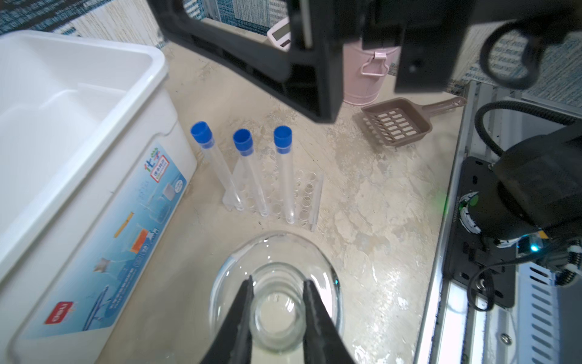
Question: Which one is closer up, pixel column 373, row 122 or pixel column 198, row 107? Return JSON.
Answer: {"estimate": "pixel column 373, row 122"}

Question: In this picture, how far from the camera is pixel column 269, row 76 in cm? Round it. Return JSON.
Answer: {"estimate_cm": 7}

Question: Does pixel column 380, row 133 appear closer to the camera than pixel column 75, row 210 in this picture? Return JSON.
Answer: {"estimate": false}

Question: How far is pixel column 371, row 229 from where the picture was taken in cm? Round it. Return JSON.
Answer: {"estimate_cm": 29}

